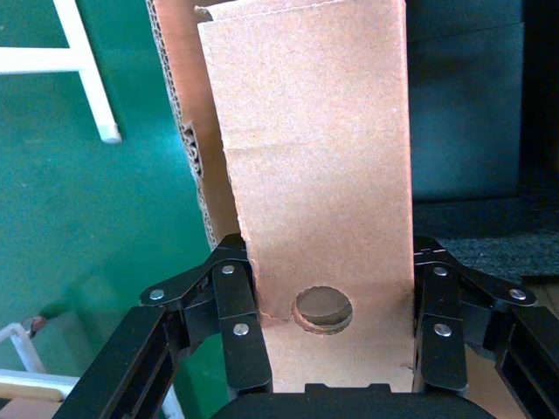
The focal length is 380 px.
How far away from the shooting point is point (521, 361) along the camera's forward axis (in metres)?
0.10

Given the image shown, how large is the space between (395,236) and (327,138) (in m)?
0.04

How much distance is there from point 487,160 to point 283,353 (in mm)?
341

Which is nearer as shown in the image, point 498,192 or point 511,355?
point 511,355

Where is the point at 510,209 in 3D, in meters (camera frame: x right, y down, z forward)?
(0.228, -0.001, 0.364)

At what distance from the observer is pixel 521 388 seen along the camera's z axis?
0.10m

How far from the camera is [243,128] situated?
11.4cm

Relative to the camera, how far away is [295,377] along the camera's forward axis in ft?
0.47

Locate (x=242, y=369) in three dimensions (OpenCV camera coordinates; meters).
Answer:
(-0.008, 0.036, 0.086)

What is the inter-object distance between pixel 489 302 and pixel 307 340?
0.204ft

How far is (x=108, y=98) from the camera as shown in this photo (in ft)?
3.79

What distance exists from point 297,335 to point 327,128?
7.4cm

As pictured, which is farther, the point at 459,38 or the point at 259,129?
the point at 459,38

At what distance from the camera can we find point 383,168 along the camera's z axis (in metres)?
0.11

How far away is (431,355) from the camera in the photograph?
87mm

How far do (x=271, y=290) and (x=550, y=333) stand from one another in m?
0.08

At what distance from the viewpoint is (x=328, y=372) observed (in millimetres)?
139

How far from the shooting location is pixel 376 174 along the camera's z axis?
112mm

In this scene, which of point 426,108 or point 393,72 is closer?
point 393,72

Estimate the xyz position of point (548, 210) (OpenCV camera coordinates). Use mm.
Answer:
(254, 1, 345)

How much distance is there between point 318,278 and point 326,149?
4.4cm
